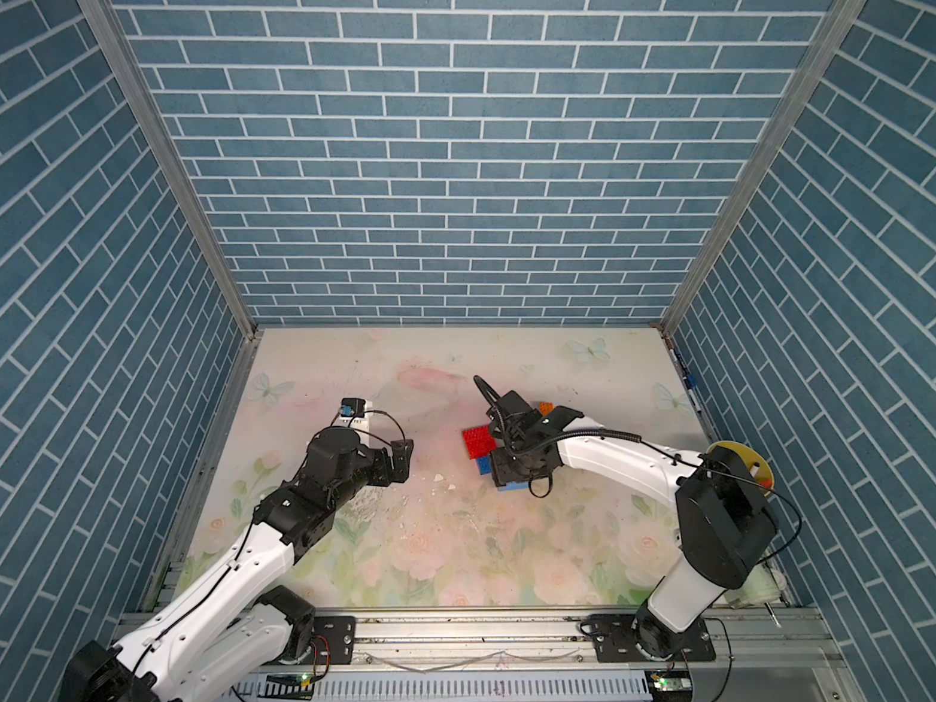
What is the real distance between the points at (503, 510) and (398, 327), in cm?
60.8
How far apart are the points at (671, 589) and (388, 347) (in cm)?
83.7
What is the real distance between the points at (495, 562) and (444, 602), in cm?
12.0
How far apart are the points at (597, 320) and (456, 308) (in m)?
0.41
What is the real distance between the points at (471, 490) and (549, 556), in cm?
19.6
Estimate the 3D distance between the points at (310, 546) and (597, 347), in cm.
91.6
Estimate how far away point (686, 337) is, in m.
1.21
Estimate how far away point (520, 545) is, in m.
0.86
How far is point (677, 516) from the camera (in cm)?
47.9
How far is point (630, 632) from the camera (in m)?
0.76
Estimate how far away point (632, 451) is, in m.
0.55
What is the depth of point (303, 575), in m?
0.82
